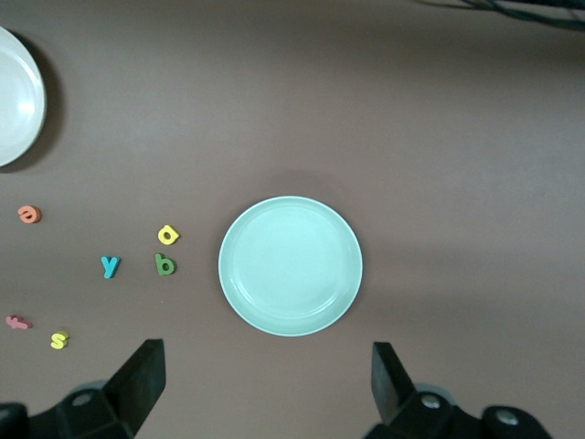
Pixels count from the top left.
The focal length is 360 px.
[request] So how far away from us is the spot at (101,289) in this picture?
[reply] 52.7 cm
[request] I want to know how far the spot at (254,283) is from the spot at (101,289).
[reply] 23.3 cm
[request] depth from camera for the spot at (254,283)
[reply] 51.2 cm
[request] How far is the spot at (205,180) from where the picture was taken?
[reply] 50.3 cm
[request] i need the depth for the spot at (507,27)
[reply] 47.0 cm
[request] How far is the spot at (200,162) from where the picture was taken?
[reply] 50.0 cm
